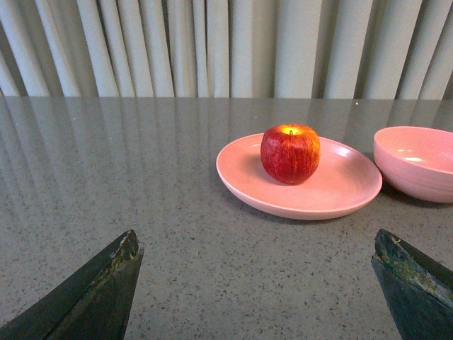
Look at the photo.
Prompt: If the gripper must avoid moving toward the apple at <290, 145>, should it shift left or right in the camera image? Return JSON.
Response: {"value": "left"}

Prompt: Which direction, left or right, in the camera's frame, would you tell someone to slide the gripper so it sits level with the apple at <290, 145> side to side? Return JSON.
Response: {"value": "right"}

